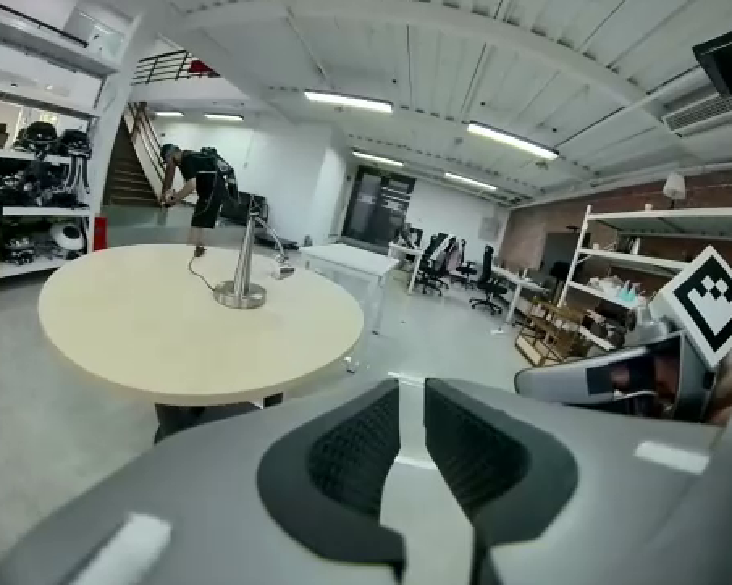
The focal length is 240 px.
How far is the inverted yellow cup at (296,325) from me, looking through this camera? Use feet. Not in frame.
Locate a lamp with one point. (244,265)
